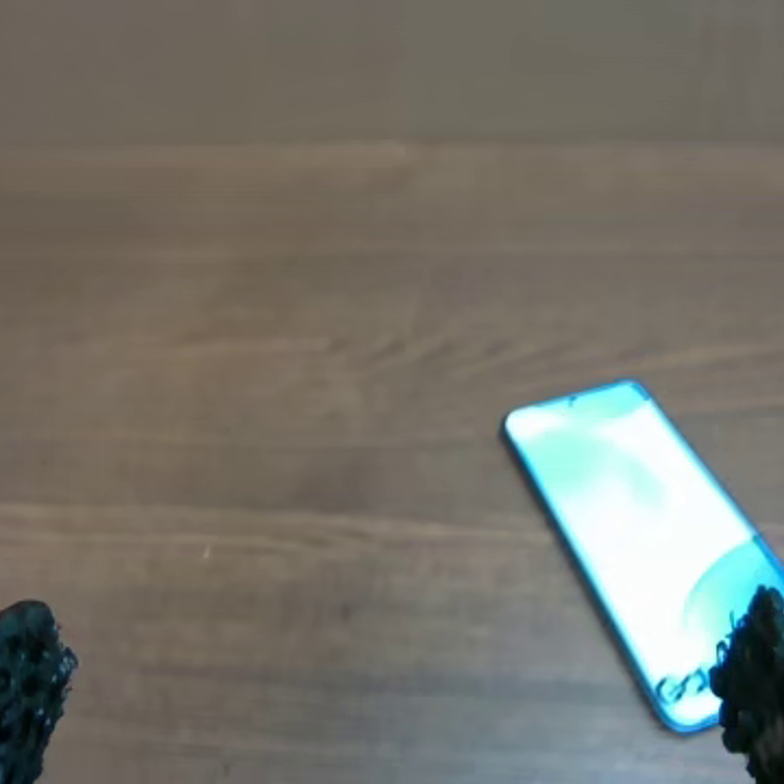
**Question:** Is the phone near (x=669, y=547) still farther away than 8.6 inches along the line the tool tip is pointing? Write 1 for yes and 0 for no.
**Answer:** 0

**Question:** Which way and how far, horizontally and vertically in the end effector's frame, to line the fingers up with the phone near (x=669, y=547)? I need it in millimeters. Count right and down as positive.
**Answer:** (107, 111)

